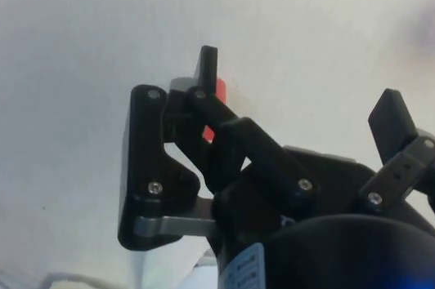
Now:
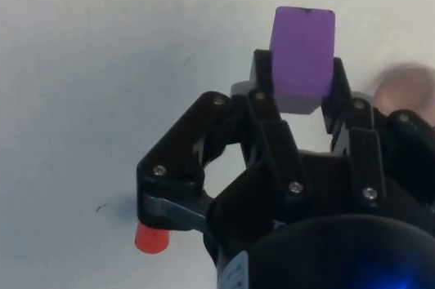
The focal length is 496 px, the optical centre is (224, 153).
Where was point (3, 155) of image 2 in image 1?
[64, 23]
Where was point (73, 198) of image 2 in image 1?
[126, 79]
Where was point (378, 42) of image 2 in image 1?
out of view
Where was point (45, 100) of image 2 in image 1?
out of view
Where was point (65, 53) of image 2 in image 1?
out of view
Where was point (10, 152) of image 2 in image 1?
[72, 20]
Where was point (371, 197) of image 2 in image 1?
moved
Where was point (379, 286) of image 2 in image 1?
on the gripper
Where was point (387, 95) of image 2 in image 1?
out of view
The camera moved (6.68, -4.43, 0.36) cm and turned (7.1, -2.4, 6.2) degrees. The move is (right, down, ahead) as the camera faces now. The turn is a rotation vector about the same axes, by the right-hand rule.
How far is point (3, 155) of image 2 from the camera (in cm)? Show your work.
In image 1: (64, 23)
Lens distortion: small
With the camera's turn undone = (64, 23) rotated by (-7.1, 2.4, -6.2) degrees = (81, 104)
Disparity in x = 81 - 3 = 78 px
Pixels from centre = 81 - 224 = -143 px
Depth = (focal length · move right - pixels from centre · move ahead) / disparity = (496 · 6.68 - (-143) · 0.36) / 78 = (3313.28 - (-51.48)) / 78 = 3364.76 / 78 = 43.1 cm
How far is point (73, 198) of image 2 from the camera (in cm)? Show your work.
In image 1: (126, 79)
Lens distortion: small
With the camera's turn undone = (126, 79) rotated by (-7.1, 2.4, -6.2) degrees = (144, 151)
Disparity in x = 144 - 73 = 71 px
Pixels from centre = 144 - 224 = -80 px
Depth = (focal length · move right - pixels from centre · move ahead) / disparity = (496 · 6.68 - (-80) · 0.36) / 71 = (3313.28 - (-28.8)) / 71 = 3342.08 / 71 = 47.1 cm
